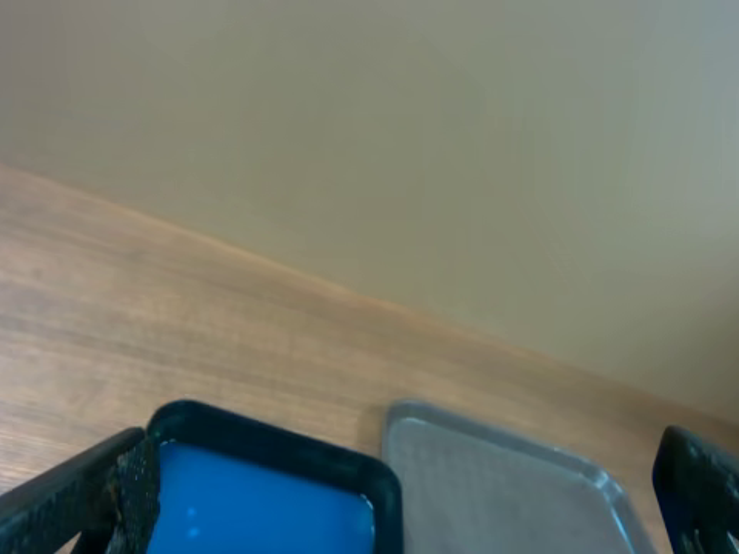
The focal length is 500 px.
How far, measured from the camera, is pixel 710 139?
23.19 inches

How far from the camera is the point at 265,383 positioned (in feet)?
1.531

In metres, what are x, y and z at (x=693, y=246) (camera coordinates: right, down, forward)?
(0.457, -0.043, 0.667)

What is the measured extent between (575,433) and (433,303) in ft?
0.820

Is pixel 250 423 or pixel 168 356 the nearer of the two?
pixel 250 423

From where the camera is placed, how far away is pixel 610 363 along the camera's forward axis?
77.3 cm

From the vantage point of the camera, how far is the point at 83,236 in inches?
21.19

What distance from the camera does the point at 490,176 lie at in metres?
0.608

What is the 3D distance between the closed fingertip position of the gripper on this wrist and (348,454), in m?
0.303

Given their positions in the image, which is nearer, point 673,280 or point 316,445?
point 316,445

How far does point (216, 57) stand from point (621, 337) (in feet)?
2.208

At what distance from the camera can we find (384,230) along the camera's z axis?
64.3 centimetres

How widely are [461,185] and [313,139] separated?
186 millimetres

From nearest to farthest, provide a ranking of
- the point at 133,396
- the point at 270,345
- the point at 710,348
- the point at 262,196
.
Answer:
the point at 133,396
the point at 270,345
the point at 262,196
the point at 710,348

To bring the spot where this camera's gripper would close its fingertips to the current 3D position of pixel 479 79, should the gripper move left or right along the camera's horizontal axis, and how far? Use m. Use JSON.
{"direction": "right", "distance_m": 0.117}

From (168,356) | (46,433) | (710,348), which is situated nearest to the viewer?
(46,433)

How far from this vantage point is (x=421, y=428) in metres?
0.498

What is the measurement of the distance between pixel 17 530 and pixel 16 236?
520 mm

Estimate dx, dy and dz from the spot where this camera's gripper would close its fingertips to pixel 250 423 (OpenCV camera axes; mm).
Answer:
(-92, 72, 272)

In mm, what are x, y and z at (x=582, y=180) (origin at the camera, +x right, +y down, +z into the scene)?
(271, -122, 614)

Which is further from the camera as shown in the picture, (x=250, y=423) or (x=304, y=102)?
(x=304, y=102)

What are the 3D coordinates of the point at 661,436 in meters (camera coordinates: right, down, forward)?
(0.431, 0.235, 0.701)

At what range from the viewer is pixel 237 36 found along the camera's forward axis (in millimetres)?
525

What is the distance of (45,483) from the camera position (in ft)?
0.247

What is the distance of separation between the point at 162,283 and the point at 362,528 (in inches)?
12.34

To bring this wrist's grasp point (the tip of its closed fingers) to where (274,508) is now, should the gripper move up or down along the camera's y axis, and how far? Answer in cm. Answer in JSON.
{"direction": "down", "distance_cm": 13.1}

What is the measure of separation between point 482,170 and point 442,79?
0.119 meters
